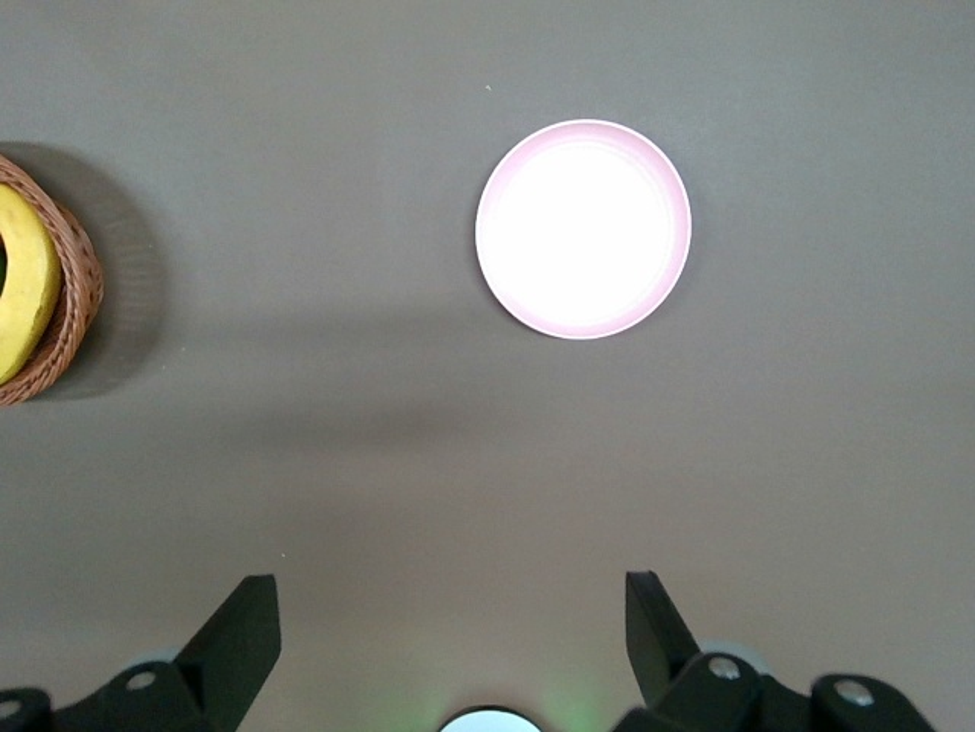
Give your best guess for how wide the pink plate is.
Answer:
19.9 cm.
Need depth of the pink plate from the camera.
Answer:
55.6 cm.
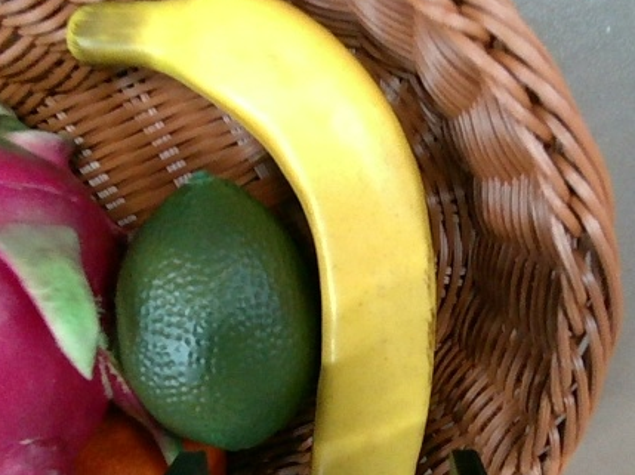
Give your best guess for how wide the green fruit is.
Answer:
7.2 cm.
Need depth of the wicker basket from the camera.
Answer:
15.1 cm.
